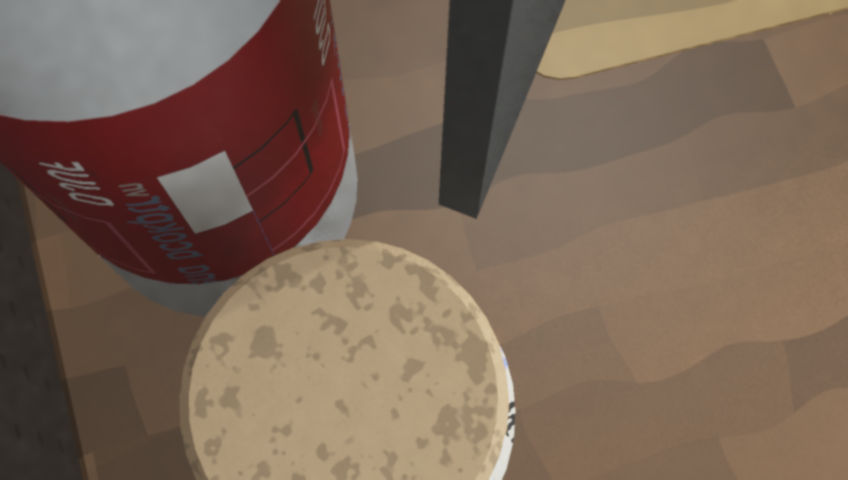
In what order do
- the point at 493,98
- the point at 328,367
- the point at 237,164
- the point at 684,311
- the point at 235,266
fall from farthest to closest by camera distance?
the point at 684,311 > the point at 235,266 > the point at 237,164 > the point at 328,367 > the point at 493,98

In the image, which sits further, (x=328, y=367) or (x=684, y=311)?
(x=684, y=311)

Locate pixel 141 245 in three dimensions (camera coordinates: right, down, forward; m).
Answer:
(-0.060, 0.001, 0.253)

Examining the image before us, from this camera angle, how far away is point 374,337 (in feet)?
0.667

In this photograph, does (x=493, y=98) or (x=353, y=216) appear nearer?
(x=493, y=98)

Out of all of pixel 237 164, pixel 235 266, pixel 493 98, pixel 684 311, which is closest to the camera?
pixel 493 98

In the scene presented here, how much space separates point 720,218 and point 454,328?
6.05 inches

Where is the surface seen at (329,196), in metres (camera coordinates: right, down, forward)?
(-0.023, -0.011, 0.287)

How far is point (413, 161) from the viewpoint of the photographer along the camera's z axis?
33.8 cm

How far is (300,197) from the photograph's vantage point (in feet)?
0.869

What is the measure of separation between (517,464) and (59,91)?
0.183 meters

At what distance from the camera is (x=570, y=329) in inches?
12.82

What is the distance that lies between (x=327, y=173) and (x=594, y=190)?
94mm

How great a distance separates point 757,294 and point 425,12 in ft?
0.410

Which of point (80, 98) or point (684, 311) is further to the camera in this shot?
point (684, 311)

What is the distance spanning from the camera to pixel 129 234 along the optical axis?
24.4 centimetres

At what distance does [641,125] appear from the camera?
0.341 m

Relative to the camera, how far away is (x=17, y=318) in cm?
94.4

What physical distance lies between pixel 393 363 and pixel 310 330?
0.050 feet

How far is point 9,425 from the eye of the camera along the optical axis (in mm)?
845

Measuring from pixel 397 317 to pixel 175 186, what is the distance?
49 millimetres

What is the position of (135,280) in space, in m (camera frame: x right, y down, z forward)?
(-0.073, 0.010, 0.299)

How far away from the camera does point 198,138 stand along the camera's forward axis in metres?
0.202
